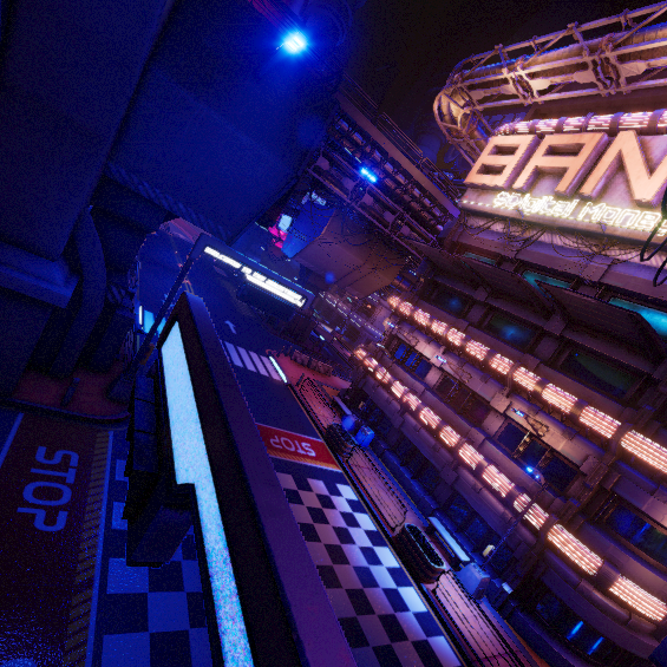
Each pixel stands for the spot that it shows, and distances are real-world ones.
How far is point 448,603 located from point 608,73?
25778 millimetres

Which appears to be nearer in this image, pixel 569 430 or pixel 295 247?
pixel 569 430

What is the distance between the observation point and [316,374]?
33674mm

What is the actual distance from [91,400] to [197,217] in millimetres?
7928

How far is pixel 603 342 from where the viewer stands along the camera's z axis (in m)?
16.8

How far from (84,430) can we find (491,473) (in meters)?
16.8

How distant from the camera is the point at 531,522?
15.6 m

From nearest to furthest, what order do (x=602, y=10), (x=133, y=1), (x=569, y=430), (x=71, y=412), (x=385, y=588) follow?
1. (x=133, y=1)
2. (x=71, y=412)
3. (x=385, y=588)
4. (x=569, y=430)
5. (x=602, y=10)

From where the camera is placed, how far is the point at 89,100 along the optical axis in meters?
10.0

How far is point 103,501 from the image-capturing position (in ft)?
34.7

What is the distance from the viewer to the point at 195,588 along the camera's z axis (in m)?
9.70

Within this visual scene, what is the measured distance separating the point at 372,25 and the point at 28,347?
87.6 meters

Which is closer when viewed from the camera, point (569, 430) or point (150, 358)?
point (569, 430)

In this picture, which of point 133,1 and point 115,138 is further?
point 115,138

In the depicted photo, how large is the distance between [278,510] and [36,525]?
10.2 m

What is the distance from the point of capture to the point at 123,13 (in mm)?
8329

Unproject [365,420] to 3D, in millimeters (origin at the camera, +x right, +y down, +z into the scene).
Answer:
(2281, 6273, 26833)

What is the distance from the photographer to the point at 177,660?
8.03 m

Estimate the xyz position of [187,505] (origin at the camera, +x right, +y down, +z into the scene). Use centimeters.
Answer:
(-123, 145, 316)

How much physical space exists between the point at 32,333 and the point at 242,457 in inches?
487

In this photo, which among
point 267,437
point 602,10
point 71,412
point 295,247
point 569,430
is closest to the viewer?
point 71,412

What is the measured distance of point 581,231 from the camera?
61.6 feet

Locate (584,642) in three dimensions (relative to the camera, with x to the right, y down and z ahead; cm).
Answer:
(1002, 1234, 1471)
